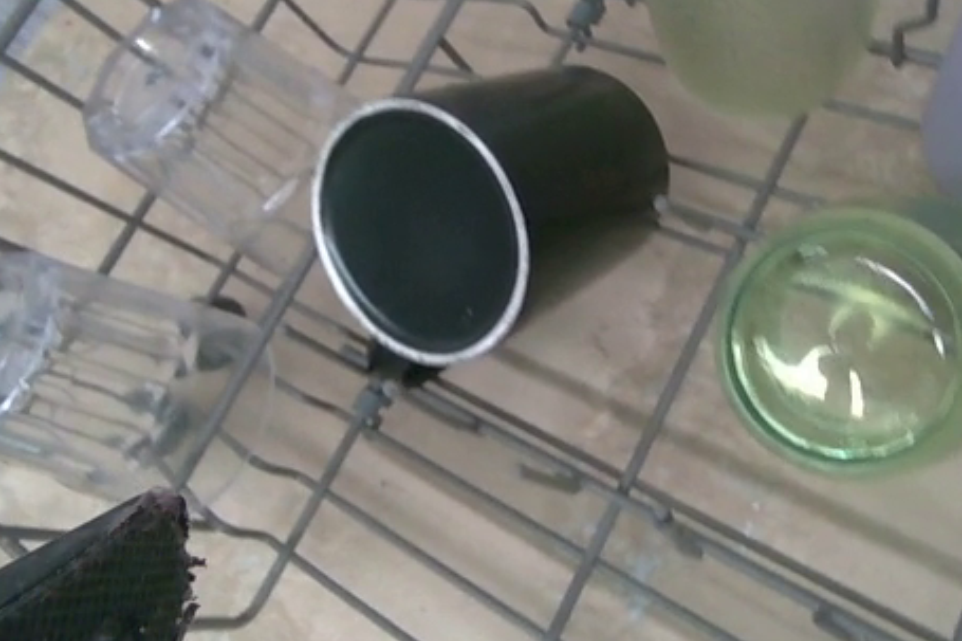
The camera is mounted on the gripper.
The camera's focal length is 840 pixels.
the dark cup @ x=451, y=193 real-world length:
4.7 in.
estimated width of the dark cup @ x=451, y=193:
2.9 in.
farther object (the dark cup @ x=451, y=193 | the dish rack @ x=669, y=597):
The dish rack.
